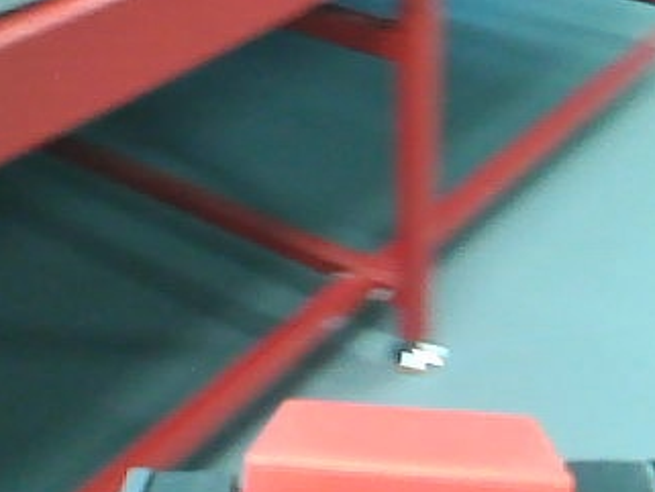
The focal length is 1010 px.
Operator: How far away from the viewer does the surface at (647, 84) sit?
Robot: Maybe 239 cm.
Operator: What's the depth of the surface at (543, 192) in this frame?
Robot: Close to 204 cm.
Operator: How far from the surface at (543, 192) is the surface at (635, 413)?
Robot: It's about 64 cm.
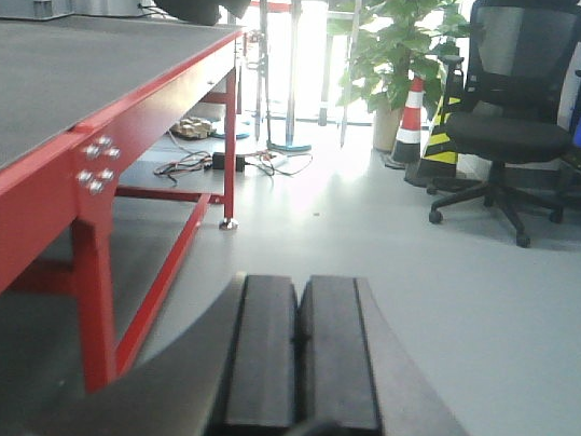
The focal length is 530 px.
Operator: How far away from the viewer does the surface at (540, 215) sit?
Robot: Maybe 255 cm.
Operator: What's the depth of the surface at (483, 392) in this frame?
Robot: Close to 141 cm.
Operator: How far from the surface at (540, 70) is the surface at (357, 256)?
Robot: It's about 127 cm.
